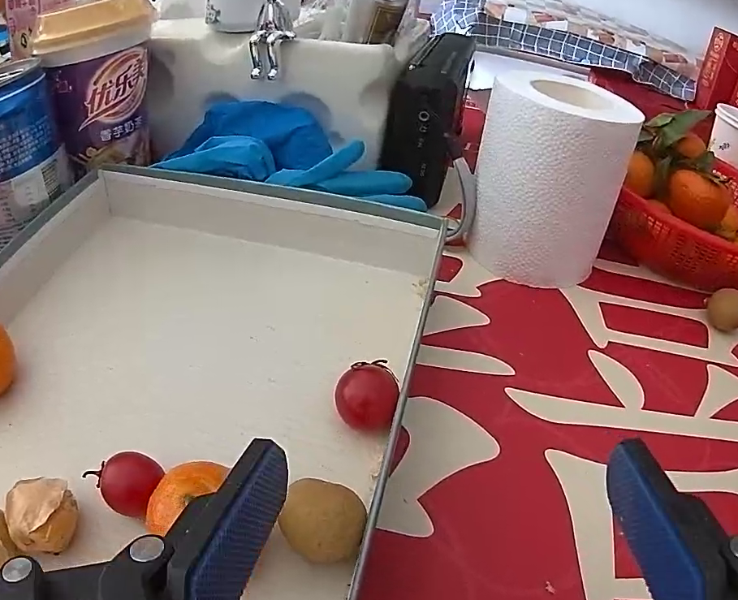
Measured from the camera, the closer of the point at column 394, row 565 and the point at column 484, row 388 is the point at column 394, row 565.
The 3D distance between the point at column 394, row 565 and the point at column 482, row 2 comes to 157 centimeters.
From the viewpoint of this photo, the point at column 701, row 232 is 22 centimeters away.
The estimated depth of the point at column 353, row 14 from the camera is 25 centimeters.
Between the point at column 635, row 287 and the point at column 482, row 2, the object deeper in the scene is the point at column 482, row 2.
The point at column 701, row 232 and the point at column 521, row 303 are 11 centimeters apart.
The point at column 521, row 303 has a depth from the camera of 24 centimeters.
